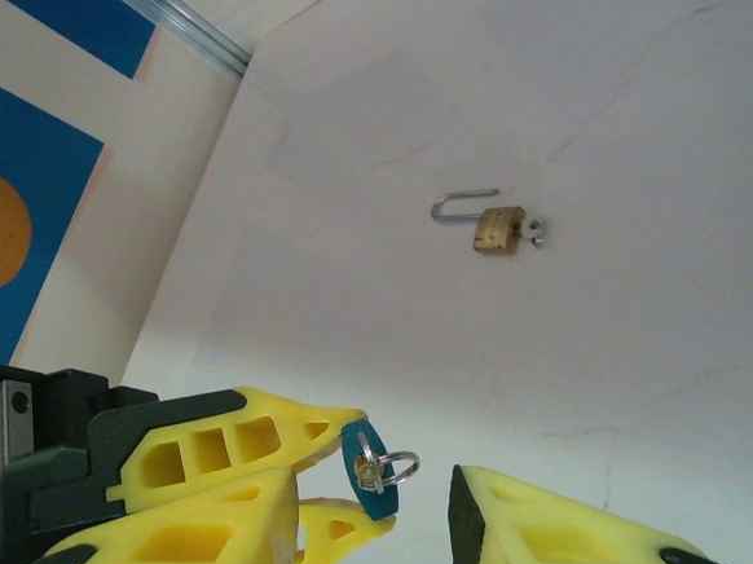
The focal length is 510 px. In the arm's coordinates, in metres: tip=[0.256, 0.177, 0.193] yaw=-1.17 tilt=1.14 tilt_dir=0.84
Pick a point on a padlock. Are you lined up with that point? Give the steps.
Padlock: at (370, 472)
Spot straight below the gripper: (669, 547)
Offset right in the picture: about -0.022 m
Offset up in the picture: about 0.009 m
Picture right, in the arm's axes = (cos(yaw), sin(yaw)) = (cos(-1.17), sin(-1.17)) = (0.390, -0.921)
Picture up, in the arm's axes = (-sin(yaw), cos(yaw)) = (0.921, 0.390)
Move = offset right * picture right + offset up * picture up = -0.022 * (0.390, -0.921) + 0.009 * (0.921, 0.390) = (0.000, 0.024) m
Target = tip + move = (0.256, 0.177) + (0.000, 0.024) = (0.256, 0.201) m
Length of the move = sqrt(0.000^2 + 0.024^2) = 0.024 m
Lined up (within 0.02 m)? 0.024 >= 0.02, so no
